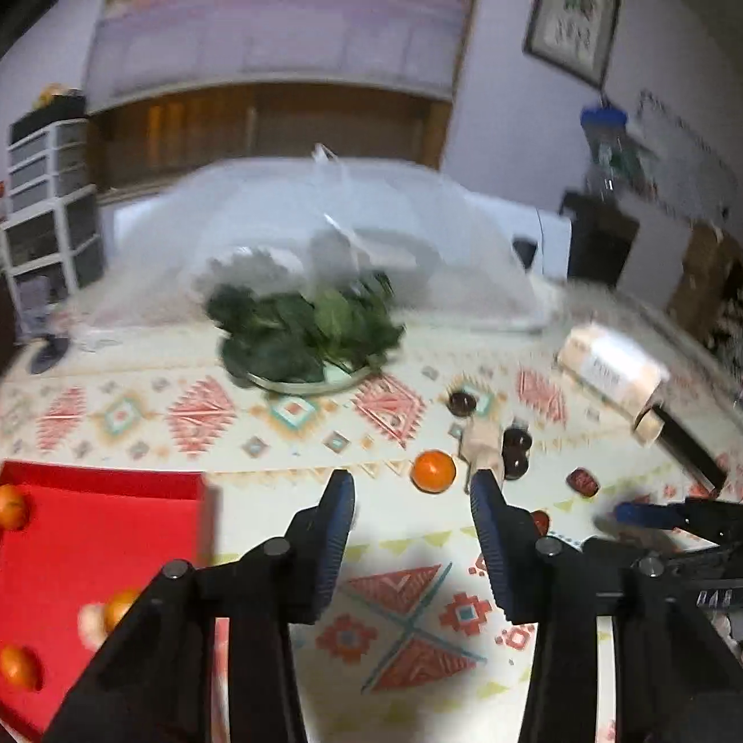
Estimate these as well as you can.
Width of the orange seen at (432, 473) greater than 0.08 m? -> No
